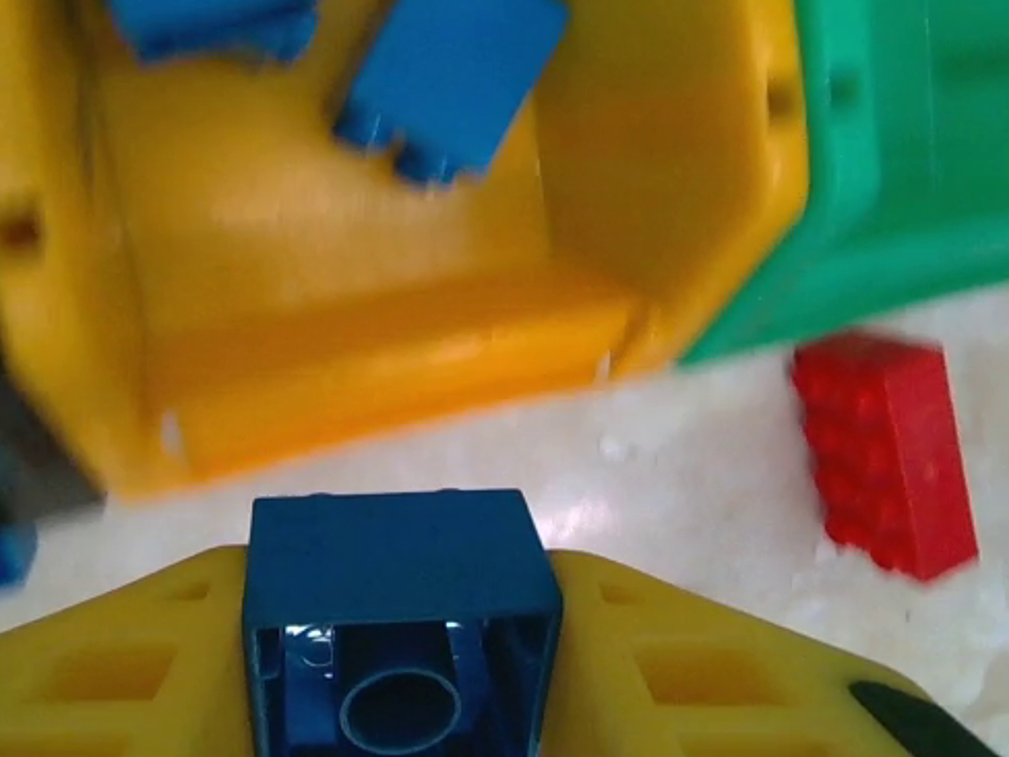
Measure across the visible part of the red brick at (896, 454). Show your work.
Real size ≈ 3.8 cm
Opposite edges: (813, 474), (958, 441)
Size in the image = sqrt((958 - 813)^2 + (474 - 441)^2) = 149 px
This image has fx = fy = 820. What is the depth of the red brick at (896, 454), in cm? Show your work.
Depth = focal length * real size / size in the image = 820 * 3.8 / 149 = 20.9 cm
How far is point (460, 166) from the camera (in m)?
0.16
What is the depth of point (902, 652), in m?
0.26
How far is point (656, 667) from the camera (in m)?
0.07
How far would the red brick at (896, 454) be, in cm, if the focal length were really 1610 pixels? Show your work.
Depth = focal length * real size / size in the image = 1610 * 3.8 / 149 = 41.1 cm
